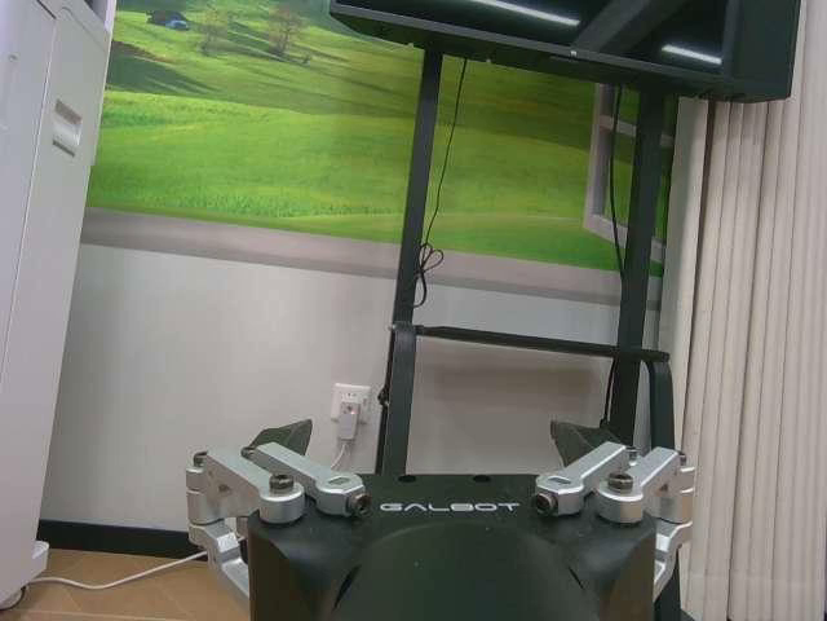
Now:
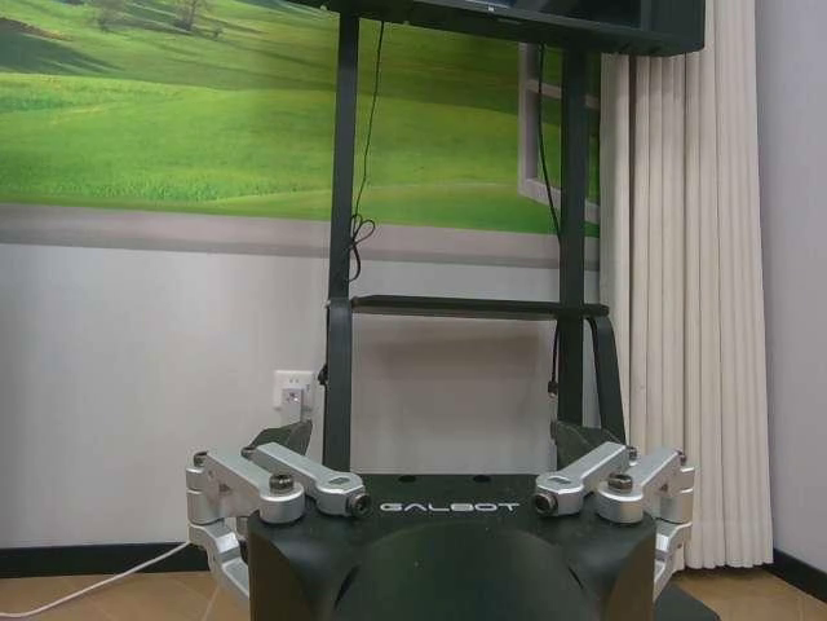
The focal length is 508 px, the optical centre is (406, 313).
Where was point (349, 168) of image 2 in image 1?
[422, 198]
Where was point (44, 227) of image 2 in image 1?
[138, 233]
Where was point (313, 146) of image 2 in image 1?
[387, 171]
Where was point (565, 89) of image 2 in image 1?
[640, 129]
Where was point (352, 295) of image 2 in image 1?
[416, 322]
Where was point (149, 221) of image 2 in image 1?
[230, 234]
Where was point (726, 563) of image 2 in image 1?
[773, 619]
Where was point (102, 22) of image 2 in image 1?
[204, 47]
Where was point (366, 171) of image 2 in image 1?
[438, 200]
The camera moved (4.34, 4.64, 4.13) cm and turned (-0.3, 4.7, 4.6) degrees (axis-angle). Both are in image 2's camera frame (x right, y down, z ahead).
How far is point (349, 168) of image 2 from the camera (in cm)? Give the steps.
In image 1: (422, 198)
Lens distortion: small
With the camera's turn undone = (422, 198) rotated by (0.3, -4.7, -4.6) degrees = (371, 196)
Shift in y = 196 - 168 = 28 px
Pixels from centre = 196 - 313 = -117 px
Depth = (focal length * move down - pixels from centre * move ahead) / shift = (508 * 4.64 - (-117) * 4.13) / 28 = (2357.12 - (-483.21)) / 28 = 2840.33 / 28 = 101.4 cm
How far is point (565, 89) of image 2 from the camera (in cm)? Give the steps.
In image 1: (640, 129)
Lens distortion: small
With the camera's turn undone = (640, 129) rotated by (0.3, -4.7, -4.6) degrees = (577, 116)
Shift in y = 116 - 89 = 27 px
Pixels from centre = 116 - 313 = -197 px
Depth = (focal length * move down - pixels from centre * move ahead) / shift = (508 * 4.64 - (-197) * 4.13) / 27 = (2357.12 - (-813.61)) / 27 = 3170.73 / 27 = 117.4 cm
